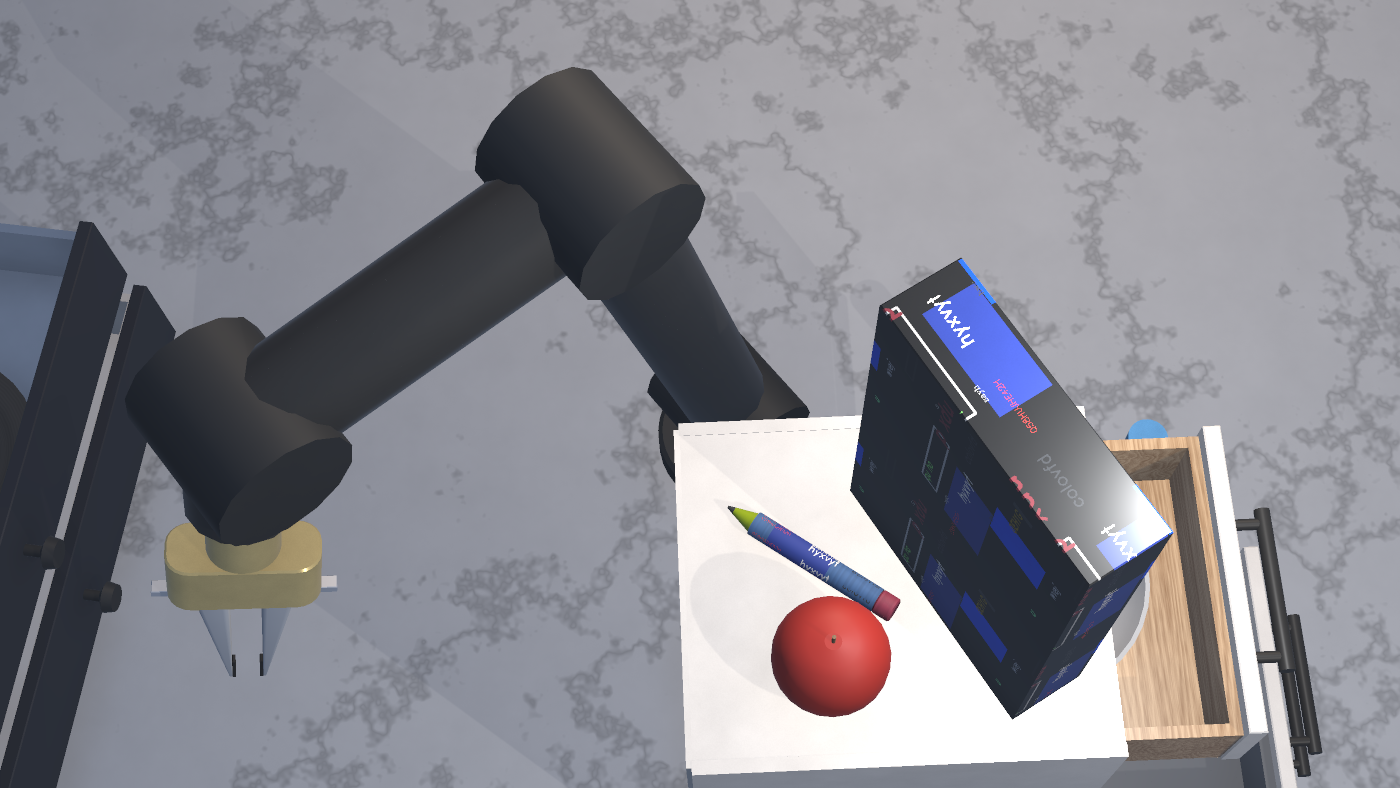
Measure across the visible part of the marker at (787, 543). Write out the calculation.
True size ≈ 12.8 cm
Opposite edges: (728, 507), (895, 611)
Apparent size = √((895 - 728)² + (611 - 507)²) = 197 px
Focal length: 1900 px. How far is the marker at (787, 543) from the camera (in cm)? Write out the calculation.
Distance = focal length · true size / apparent size = 1900 · 12.8 / 197 = 123.5 cm
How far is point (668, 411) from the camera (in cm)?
167.2
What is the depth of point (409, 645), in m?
1.703
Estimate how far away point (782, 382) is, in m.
1.661
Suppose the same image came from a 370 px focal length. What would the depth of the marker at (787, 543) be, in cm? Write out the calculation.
Distance = focal length · true size / apparent size = 370 · 12.8 / 197 = 24.0 cm
